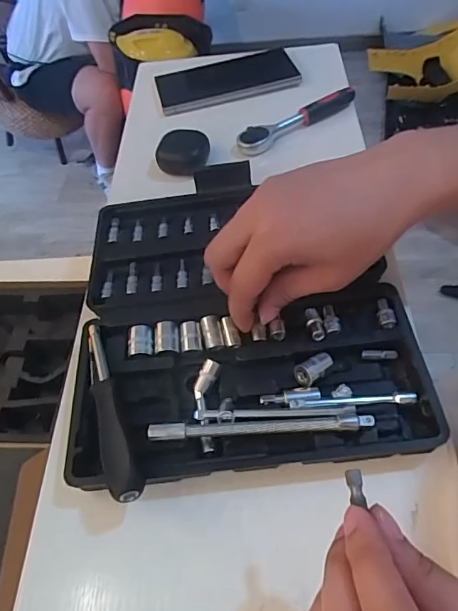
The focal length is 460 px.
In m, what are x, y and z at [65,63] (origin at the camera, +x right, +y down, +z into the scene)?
(-0.597, -0.880, 1.689)

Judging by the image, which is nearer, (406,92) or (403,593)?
(403,593)

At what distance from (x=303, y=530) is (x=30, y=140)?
7.136 feet

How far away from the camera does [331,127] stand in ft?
1.610

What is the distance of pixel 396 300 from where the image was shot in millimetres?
321

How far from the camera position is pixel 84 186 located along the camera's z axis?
2.049m

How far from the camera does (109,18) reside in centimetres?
154.5

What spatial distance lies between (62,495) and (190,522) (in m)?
0.083

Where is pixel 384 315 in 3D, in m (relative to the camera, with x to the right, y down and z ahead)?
(0.105, 0.007, 0.314)

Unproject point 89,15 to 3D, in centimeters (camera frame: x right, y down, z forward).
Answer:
(-45.8, -95.0, 151.9)

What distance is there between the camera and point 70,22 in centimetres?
152.3

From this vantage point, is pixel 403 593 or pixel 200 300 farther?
pixel 200 300

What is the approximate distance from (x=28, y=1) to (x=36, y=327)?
1.375 m

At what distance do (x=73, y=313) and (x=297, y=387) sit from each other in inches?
21.65

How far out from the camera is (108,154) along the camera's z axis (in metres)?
1.849

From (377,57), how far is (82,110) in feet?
4.721

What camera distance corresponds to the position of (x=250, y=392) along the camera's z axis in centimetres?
29.8

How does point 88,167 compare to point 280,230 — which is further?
point 88,167

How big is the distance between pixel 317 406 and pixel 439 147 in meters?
0.167

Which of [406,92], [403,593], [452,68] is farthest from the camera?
[452,68]

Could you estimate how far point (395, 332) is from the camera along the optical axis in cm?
31.0

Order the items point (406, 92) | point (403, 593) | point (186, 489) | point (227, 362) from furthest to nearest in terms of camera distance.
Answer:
point (406, 92) → point (227, 362) → point (186, 489) → point (403, 593)

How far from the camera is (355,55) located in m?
2.476
